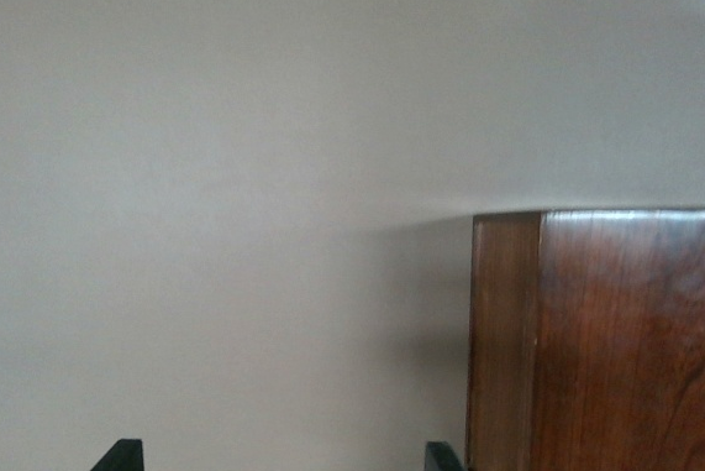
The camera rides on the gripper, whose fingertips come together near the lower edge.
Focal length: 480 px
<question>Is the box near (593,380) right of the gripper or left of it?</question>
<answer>My answer: right.</answer>
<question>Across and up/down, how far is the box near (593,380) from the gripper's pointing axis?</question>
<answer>Shift 25 centimeters right and 4 centimeters down.</answer>
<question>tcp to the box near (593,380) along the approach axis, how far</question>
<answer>That'd be 25 centimeters.</answer>
